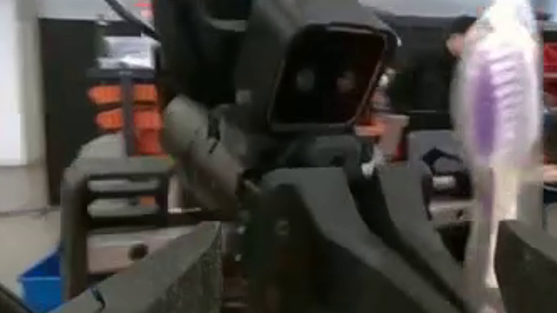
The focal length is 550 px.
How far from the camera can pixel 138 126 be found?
2576 millimetres

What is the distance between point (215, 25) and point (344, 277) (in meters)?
0.127

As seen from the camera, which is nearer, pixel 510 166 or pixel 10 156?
pixel 510 166

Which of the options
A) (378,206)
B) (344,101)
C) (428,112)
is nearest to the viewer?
(378,206)

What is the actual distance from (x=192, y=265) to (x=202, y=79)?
175 mm

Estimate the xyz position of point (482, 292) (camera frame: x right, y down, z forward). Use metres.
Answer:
(0.055, 0.036, 0.142)

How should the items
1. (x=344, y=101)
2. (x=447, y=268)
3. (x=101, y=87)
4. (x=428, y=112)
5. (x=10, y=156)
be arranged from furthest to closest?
(x=10, y=156) > (x=101, y=87) > (x=428, y=112) > (x=344, y=101) > (x=447, y=268)

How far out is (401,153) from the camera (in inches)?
88.05

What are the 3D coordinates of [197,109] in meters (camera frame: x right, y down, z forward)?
(-0.039, -0.023, 0.265)

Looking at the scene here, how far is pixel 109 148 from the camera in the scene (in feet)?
8.671

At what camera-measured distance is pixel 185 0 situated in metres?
0.238

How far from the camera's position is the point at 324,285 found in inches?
6.86

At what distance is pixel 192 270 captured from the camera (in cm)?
8.4

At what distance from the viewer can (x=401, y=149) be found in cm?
223.1

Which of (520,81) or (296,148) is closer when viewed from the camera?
(520,81)

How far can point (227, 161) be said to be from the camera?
8.73 inches

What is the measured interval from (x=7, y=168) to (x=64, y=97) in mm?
1662

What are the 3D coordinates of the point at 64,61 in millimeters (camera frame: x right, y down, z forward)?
(-1602, -719, 4127)

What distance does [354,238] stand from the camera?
0.169 metres

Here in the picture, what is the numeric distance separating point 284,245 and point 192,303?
0.299 ft

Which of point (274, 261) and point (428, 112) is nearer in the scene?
point (274, 261)

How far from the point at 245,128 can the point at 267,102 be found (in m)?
0.020

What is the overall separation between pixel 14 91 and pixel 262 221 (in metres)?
5.489
